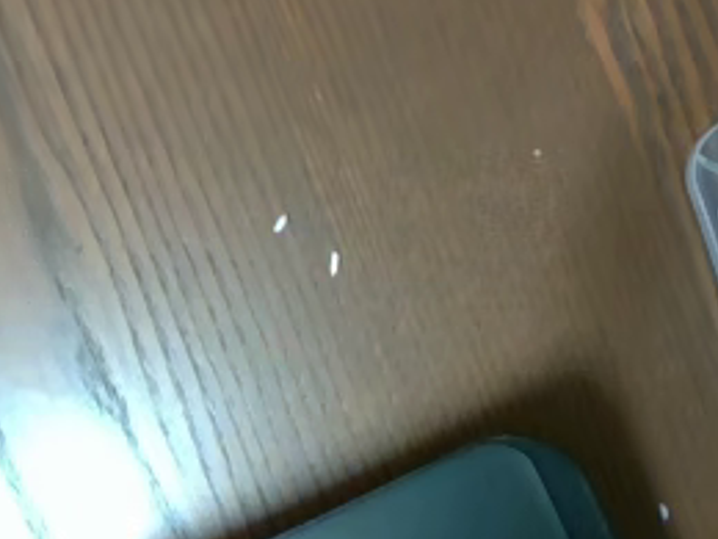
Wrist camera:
How far from the camera would you say point (481, 432) is? (Unit: cm) Leave out the unit.

29.3

I want to know how far point (600, 51) is from the camera. (Unit: cm) Leave out the unit.

29.3

Please estimate how far point (128, 443) lies from point (338, 111). (Unit: cm) Leave out the unit.

12.9

